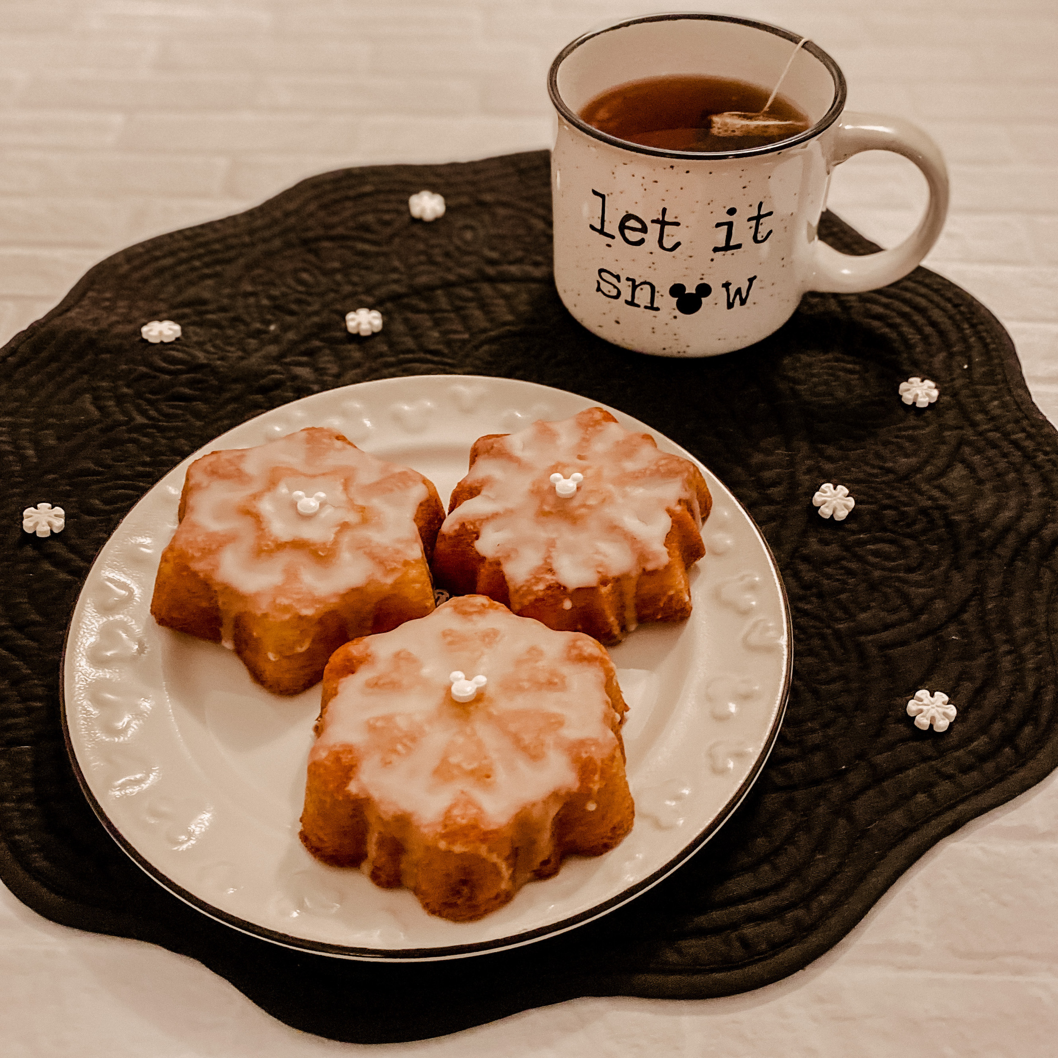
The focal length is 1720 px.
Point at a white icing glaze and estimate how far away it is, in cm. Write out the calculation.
Location: (479, 729)
Endpoints: (318, 737), (604, 691)
Size in pixels = √((604 − 318)² + (737 − 691)²) = 290 px
True size ≈ 7.8 cm
Depth = focal length × true size ÷ size in pixels = 1720 × 7.8 ÷ 290 = 46.3 cm
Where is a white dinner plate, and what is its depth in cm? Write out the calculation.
Location: (253, 741)
Endpoints: (68, 741), (787, 667)
Size in pixels = √((787 − 68)² + (741 − 667)²) = 723 px
True size ≈ 20.5 cm
Depth = focal length × true size ÷ size in pixels = 1720 × 20.5 ÷ 723 = 48.8 cm
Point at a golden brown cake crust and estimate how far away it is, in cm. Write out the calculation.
Location: (466, 758)
Endpoints: (307, 805), (624, 710)
Size in pixels = √((624 − 307)² + (805 − 710)²) = 331 px
True size ≈ 8.8 cm
Depth = focal length × true size ÷ size in pixels = 1720 × 8.8 ÷ 331 = 45.7 cm
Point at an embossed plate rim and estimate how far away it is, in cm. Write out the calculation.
Location: (473, 946)
Endpoints: (66, 718), (790, 650)
Size in pixels = √((790 − 66)² + (718 − 650)²) = 727 px
True size ≈ 19.6 cm
Depth = focal length × true size ÷ size in pixels = 1720 × 19.6 ÷ 727 = 46.4 cm
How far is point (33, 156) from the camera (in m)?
0.744
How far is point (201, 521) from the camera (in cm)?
50.7
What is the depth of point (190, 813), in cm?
46.8
